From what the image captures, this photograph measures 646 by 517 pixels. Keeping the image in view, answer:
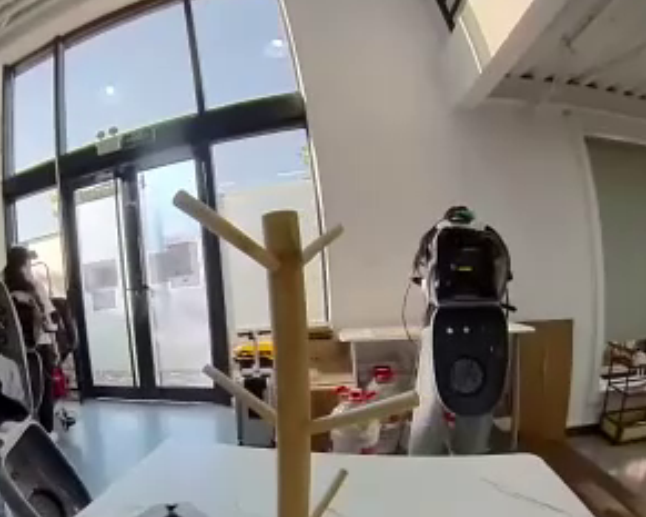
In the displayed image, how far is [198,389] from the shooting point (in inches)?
110.23

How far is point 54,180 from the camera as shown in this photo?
2782mm

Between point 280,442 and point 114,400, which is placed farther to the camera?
point 114,400

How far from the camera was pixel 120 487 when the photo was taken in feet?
1.217

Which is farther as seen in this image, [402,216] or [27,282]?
[402,216]

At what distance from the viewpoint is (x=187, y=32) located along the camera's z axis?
3.086 meters

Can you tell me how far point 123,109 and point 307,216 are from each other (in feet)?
7.083

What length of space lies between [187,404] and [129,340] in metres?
0.863

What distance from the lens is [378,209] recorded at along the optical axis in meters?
2.798

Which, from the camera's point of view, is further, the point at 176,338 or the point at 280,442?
the point at 176,338

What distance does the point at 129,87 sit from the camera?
117.94 inches

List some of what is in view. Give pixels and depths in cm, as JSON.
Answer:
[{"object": "tree", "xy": [287, 369], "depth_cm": 18.5}]

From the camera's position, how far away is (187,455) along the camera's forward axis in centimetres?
51.0

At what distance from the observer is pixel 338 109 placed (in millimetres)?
2864

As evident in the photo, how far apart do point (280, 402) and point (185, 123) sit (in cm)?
333.3

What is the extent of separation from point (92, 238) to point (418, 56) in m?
3.433

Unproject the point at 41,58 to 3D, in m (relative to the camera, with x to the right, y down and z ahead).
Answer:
(-3.079, -2.732, 2.962)

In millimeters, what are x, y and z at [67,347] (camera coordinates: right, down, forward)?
(-2196, 739, 2277)
